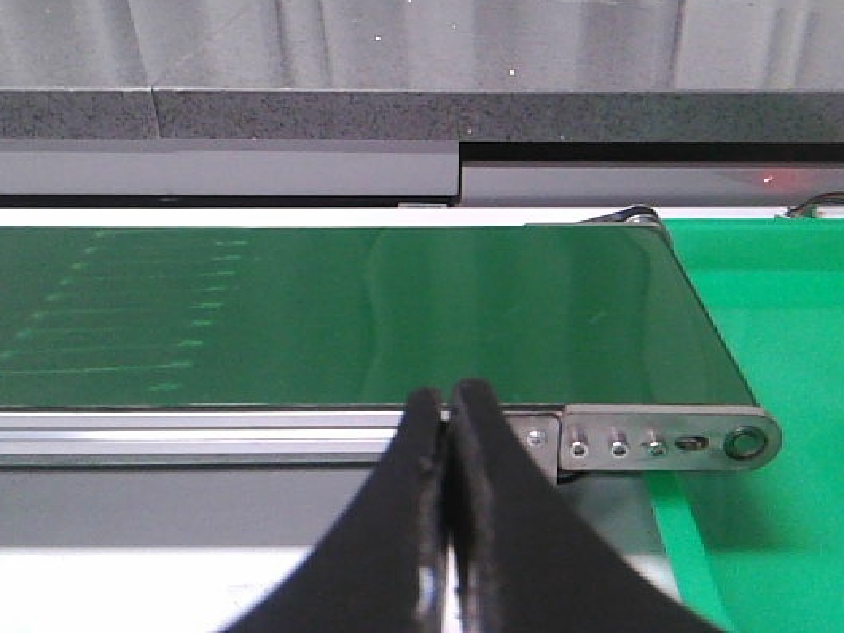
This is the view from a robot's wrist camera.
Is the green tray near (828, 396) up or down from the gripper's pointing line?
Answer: It's down.
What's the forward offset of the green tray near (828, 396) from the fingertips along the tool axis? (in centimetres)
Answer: Approx. 25.3 cm.
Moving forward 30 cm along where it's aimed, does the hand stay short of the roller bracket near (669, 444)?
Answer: No.
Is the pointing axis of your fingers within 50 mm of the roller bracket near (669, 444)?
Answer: No.
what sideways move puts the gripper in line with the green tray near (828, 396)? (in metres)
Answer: 0.194 m right, approximately.
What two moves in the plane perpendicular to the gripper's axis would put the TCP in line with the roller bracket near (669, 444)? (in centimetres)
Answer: Go 8.1 cm right and 10.5 cm down.
